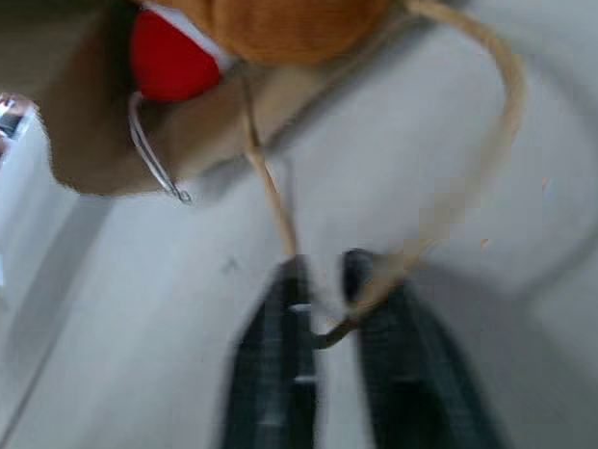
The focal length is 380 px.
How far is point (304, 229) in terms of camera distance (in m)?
0.124

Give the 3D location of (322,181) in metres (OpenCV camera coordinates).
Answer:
(0.008, -0.014, 0.125)

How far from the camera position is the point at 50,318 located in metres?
0.235

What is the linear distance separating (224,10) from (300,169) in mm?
55

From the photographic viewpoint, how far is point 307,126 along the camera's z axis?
5.40 inches

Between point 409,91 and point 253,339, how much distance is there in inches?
3.36

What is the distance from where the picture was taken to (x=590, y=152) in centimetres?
8.2

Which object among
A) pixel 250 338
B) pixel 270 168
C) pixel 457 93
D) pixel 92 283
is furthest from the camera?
pixel 92 283

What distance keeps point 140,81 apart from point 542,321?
165 mm

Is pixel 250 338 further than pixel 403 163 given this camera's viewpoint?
No

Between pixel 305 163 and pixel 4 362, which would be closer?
pixel 305 163

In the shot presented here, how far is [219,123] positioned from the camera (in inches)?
5.78

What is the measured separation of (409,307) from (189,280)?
0.344 feet

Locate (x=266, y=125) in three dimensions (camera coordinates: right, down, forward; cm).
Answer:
(-1.2, -3.6, 13.7)

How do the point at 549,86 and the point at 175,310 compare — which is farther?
the point at 175,310

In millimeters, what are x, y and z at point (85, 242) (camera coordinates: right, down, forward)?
(-136, 11, 238)

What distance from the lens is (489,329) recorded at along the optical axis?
0.082 meters

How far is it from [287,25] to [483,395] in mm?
99

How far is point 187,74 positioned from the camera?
0.513ft

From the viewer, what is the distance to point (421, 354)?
6.6 centimetres

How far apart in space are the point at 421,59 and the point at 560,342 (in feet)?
0.274

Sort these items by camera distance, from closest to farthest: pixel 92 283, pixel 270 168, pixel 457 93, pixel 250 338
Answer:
pixel 250 338, pixel 457 93, pixel 270 168, pixel 92 283

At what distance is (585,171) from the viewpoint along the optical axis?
0.081 metres
